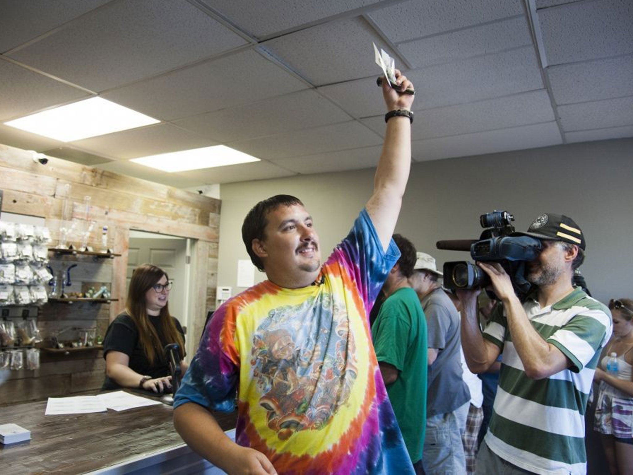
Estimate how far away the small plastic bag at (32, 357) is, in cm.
349.8
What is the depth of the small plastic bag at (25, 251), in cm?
340.0
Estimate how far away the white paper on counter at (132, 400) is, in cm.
203.1
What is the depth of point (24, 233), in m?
3.41
